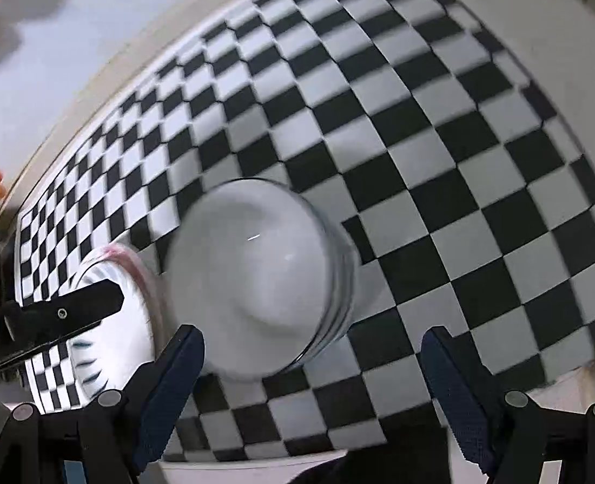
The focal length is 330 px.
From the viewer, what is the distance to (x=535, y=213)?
7.90 inches

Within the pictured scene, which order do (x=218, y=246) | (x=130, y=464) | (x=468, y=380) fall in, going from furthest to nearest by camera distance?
(x=218, y=246) > (x=468, y=380) > (x=130, y=464)

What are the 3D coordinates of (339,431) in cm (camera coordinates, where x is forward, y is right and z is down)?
(23.7, 3.3, 15.2)

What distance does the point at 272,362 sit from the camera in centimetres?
16.6

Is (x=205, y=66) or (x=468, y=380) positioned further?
(x=205, y=66)

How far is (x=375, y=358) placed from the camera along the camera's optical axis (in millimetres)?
236

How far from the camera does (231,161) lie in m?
0.323

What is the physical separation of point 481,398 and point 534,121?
9.54 inches

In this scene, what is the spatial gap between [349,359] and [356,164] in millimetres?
156

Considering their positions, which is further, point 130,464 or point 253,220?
point 253,220

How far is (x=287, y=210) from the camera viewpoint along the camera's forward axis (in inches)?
6.81

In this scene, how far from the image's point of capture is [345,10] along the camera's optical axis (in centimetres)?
29.9

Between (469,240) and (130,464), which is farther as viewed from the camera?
(469,240)

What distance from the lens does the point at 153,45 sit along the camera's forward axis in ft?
1.356

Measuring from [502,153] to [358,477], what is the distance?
0.284m

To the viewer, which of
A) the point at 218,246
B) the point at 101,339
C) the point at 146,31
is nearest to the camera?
the point at 218,246

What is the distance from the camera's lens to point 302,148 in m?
0.291

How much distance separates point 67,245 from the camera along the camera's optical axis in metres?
0.448

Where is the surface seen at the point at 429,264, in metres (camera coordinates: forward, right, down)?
(0.231, 0.096, 0.016)

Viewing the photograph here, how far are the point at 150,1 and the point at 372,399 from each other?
0.544 metres

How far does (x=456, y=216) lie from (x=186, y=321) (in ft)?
0.654

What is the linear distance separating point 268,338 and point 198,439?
21.0cm

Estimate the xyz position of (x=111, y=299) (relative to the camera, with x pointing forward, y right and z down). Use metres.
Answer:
(0.161, -0.101, 0.031)
